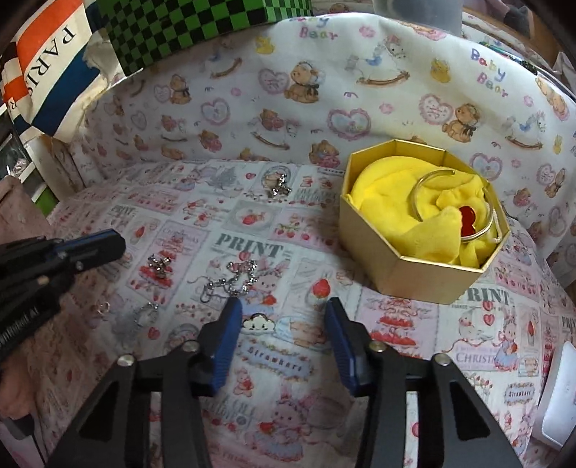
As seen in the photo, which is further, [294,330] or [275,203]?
[275,203]

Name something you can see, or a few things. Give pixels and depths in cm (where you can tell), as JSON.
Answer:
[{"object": "small cloud-face charm", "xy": [258, 323], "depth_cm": 12.3}, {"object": "red heart", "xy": [469, 221], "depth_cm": 11.4}, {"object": "printed cloth", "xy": [404, 318], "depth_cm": 11.2}, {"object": "pale trinket", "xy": [144, 314], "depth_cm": 13.4}, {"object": "metal bangle", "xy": [421, 196]}]

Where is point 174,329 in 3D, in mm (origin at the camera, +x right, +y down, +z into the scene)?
(-75, 62, 126)

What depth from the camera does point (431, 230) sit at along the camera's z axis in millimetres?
88

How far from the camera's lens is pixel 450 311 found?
0.107 meters

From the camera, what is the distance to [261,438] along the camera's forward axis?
0.079 meters

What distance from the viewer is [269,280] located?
0.461 ft

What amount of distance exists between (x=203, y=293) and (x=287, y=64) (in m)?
0.181

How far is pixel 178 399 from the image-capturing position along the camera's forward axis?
0.047 m

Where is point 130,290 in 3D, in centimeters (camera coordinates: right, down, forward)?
(-12.8, 4.5, 14.8)

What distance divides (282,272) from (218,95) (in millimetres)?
174

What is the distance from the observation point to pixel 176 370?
0.059 m

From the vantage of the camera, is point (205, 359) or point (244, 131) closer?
point (205, 359)

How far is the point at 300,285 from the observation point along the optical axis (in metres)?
0.136

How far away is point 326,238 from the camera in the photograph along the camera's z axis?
0.515 feet

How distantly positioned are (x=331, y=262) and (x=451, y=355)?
9.8cm

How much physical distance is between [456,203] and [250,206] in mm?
165

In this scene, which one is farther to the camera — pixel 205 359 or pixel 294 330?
pixel 294 330
